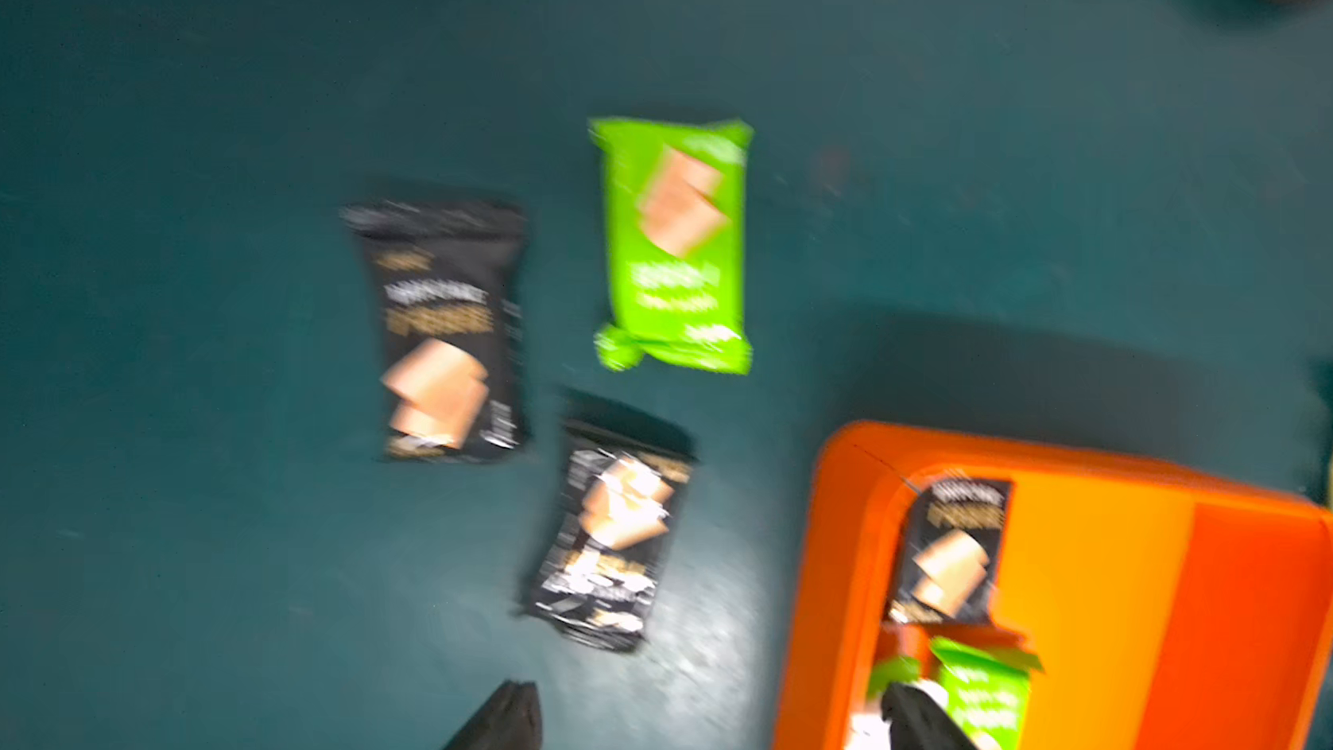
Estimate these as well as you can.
What is the longest dimension of the black cookie packet seen at (590, 592)? Use a full sentence. The overall length of the black cookie packet seen at (590, 592) works out to 2.9 inches.
Exceeds 3 inches in width: the black cookie packet seen at (590, 592)? (Y/N) N.
How far into the scene is the black cookie packet seen at (590, 592), counting from the camera? Use a full sentence. Along the camera's viewing axis, the black cookie packet seen at (590, 592) is 7.6 inches out.
If I'm looking through this camera, how far away is the green packet seen at (675, 170)? Use a full sentence. Seen from the camera, the green packet seen at (675, 170) lies at a depth of 7.1 inches.
